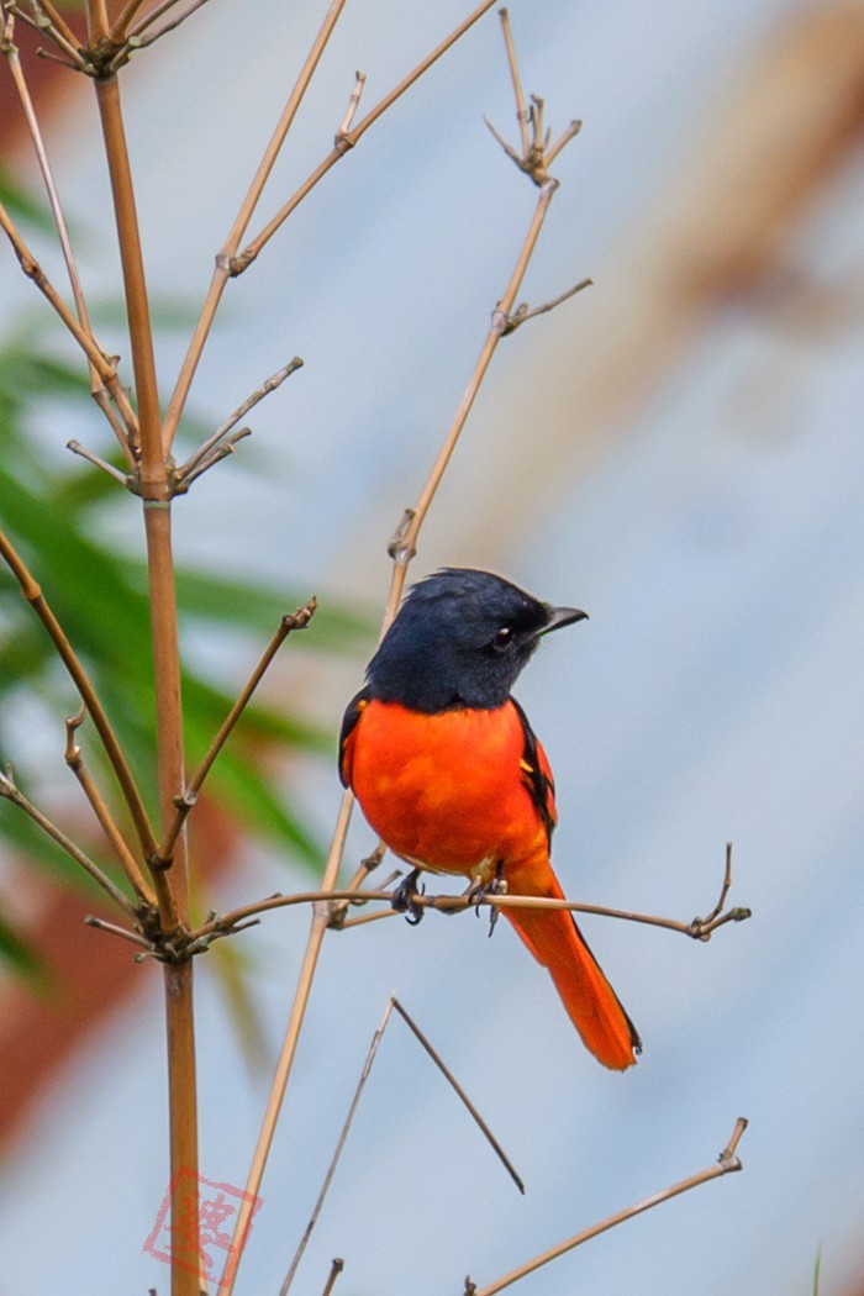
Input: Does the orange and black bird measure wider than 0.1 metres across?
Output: No.
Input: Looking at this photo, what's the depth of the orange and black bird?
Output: 0.827 metres.
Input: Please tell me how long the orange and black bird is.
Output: 0.170 metres.
